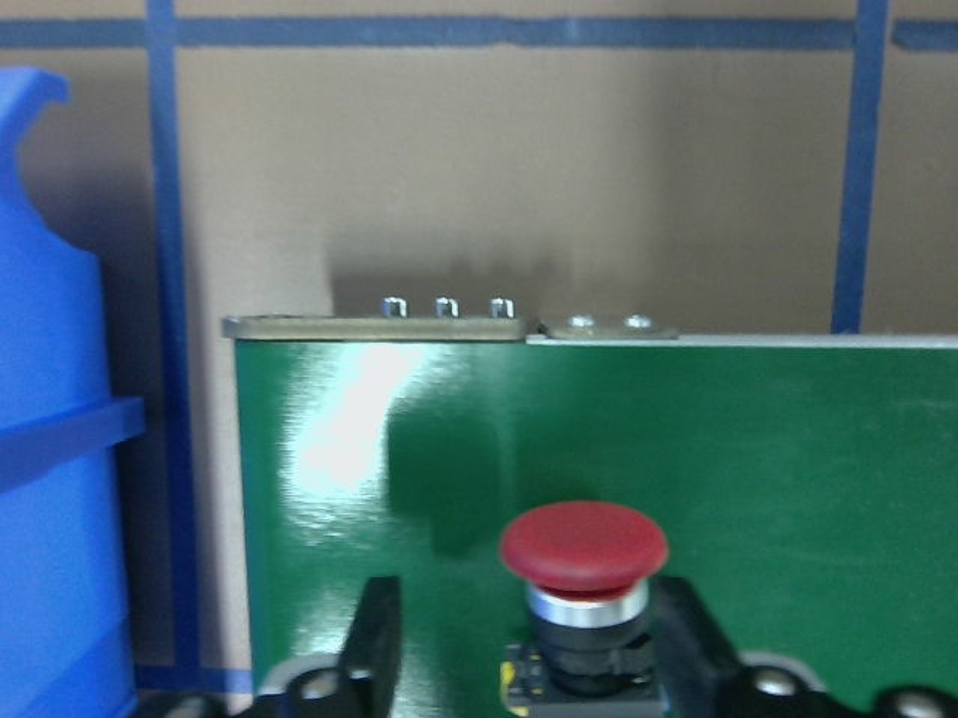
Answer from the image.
The length of the red-capped button is about 1.6 in.
